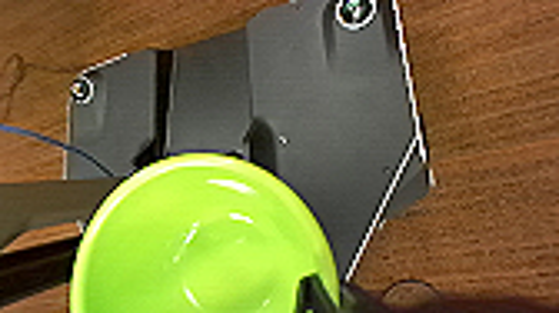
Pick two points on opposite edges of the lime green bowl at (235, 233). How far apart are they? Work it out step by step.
Physical span ≈ 11.6 cm
Opposite edges: (84, 233), (324, 233)
Span in the image = 324 - 84 = 240 px
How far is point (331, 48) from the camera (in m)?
0.440
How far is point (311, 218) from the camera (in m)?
0.143
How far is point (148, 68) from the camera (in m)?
0.567
